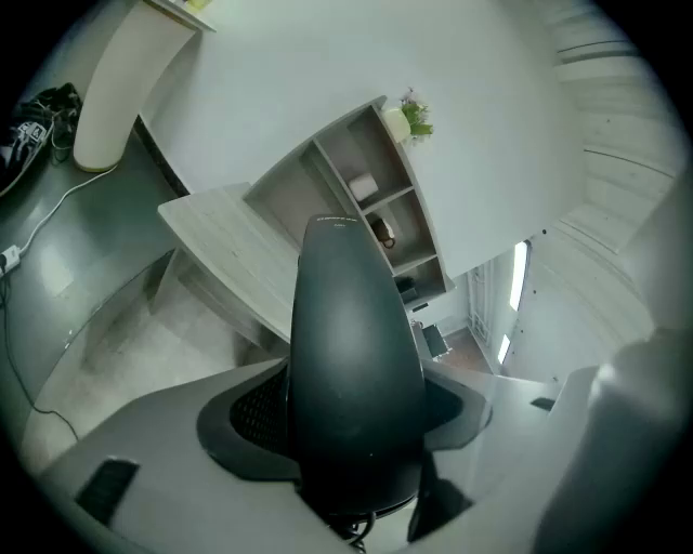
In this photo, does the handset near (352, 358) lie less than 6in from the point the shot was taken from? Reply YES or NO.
YES
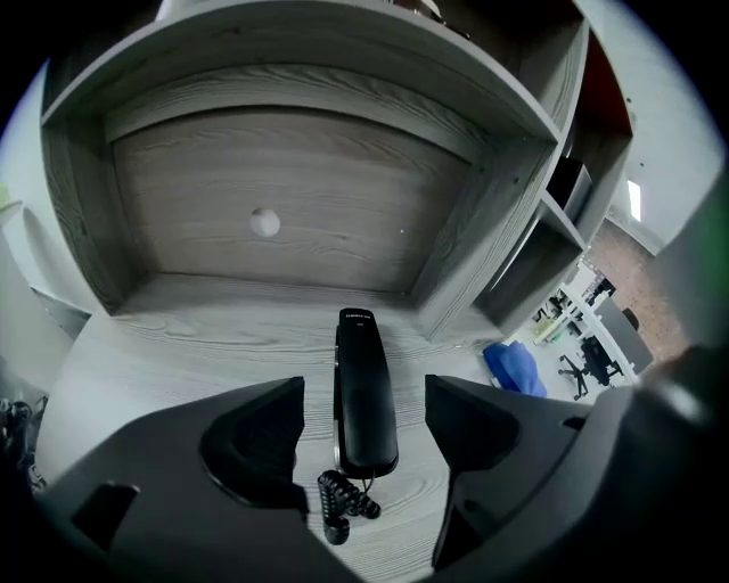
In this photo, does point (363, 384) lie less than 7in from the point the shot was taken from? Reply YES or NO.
YES
